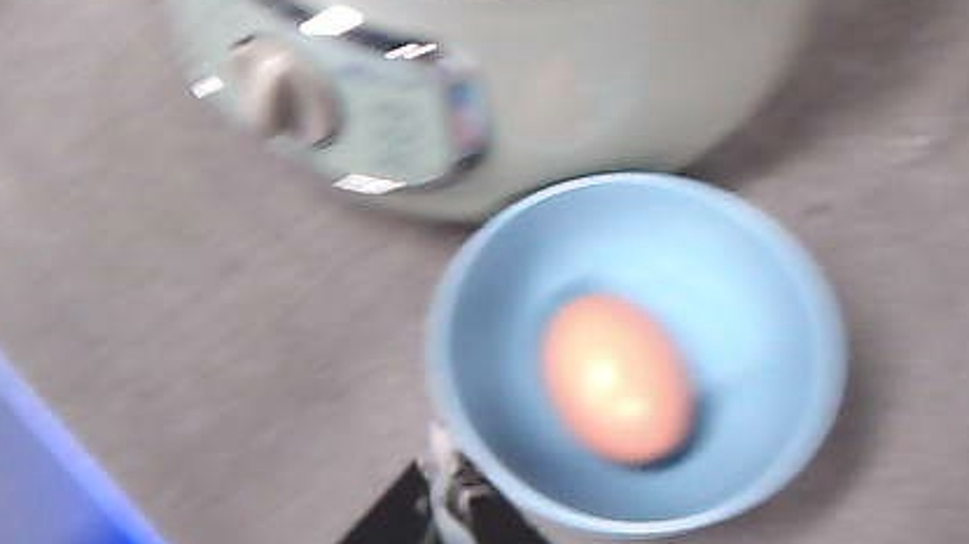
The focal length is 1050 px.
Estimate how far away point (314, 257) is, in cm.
40.6
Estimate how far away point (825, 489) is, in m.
0.35
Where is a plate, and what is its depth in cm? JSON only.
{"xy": [741, 307], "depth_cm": 35.7}
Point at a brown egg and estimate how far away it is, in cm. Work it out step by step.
Position in the image: (619, 381)
Edges: (576, 298), (658, 461)
Size in the image = √((658 - 576)² + (461 - 298)²) = 182 px
Physical size ≈ 5.9 cm
Depth = focal length × physical size / size in the image = 1050 × 5.9 / 182 = 34.0 cm
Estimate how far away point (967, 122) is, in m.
0.42
